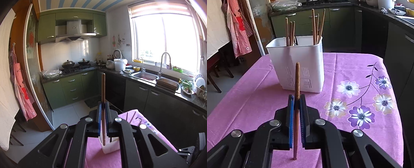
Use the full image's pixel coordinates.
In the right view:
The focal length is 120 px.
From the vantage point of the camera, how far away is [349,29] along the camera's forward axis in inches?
67.25

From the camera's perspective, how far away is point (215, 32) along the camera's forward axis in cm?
84.7

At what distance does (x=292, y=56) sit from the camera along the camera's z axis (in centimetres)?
29.4

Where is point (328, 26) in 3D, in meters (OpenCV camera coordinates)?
(0.298, -0.853, 1.685)

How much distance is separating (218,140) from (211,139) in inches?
1.23

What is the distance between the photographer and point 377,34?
1.076m

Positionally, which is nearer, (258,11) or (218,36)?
(218,36)

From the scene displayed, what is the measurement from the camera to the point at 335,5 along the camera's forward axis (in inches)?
57.93

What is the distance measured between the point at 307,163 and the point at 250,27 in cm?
134.5

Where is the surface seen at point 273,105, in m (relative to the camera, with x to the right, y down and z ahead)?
(-0.110, 0.065, 0.352)

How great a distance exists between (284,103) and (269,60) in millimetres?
298

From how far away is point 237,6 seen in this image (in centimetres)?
93.2

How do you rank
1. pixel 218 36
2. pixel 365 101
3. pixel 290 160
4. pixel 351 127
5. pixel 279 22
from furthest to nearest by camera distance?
pixel 279 22 > pixel 218 36 > pixel 365 101 > pixel 351 127 > pixel 290 160

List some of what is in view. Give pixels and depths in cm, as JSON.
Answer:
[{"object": "purple cloth", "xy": [248, 97], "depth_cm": 38.5}]

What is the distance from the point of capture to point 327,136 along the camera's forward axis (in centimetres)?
7.2

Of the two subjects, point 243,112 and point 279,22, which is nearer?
point 243,112

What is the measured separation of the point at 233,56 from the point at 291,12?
4.612 feet

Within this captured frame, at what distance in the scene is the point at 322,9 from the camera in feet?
4.965
